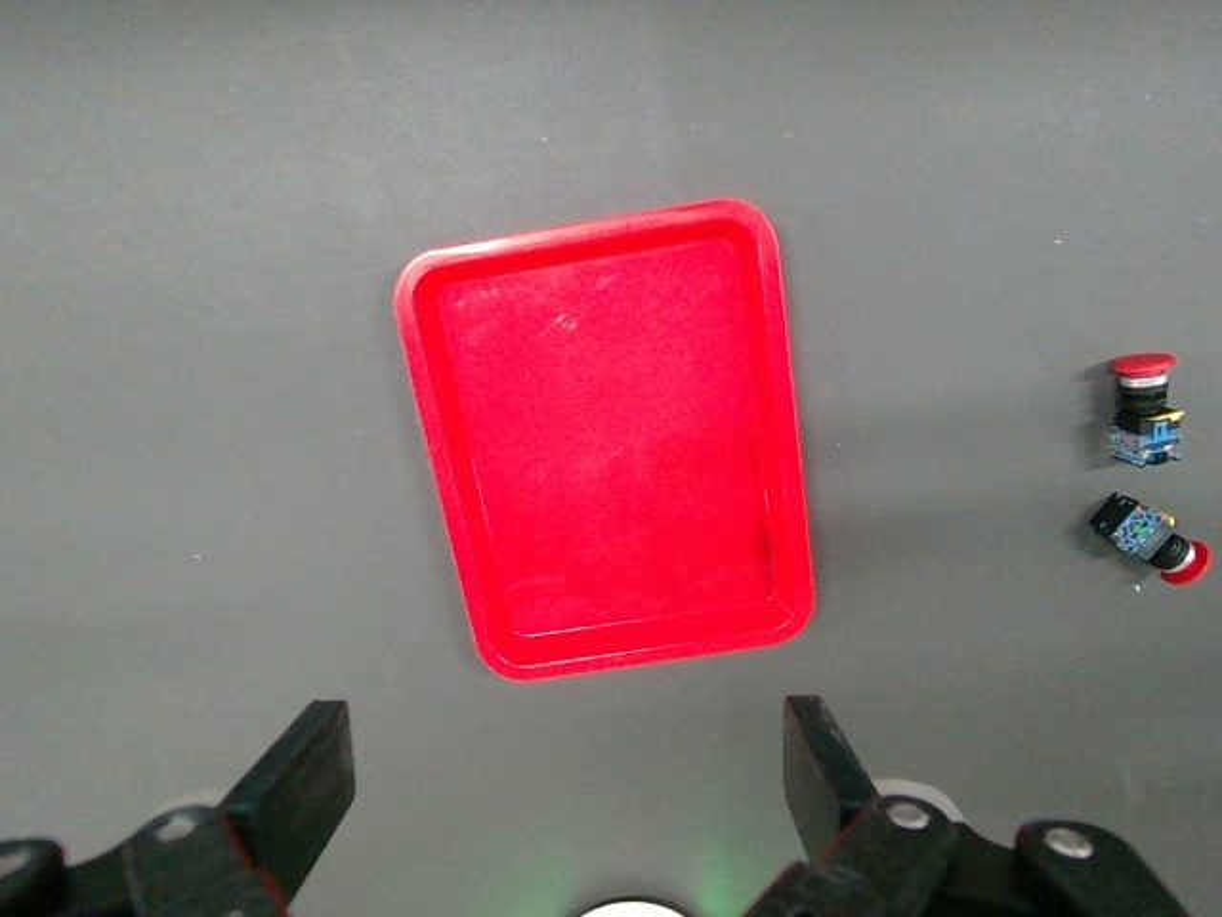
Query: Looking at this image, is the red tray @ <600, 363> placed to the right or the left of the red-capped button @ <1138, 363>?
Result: left
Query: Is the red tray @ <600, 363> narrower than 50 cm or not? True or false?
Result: true
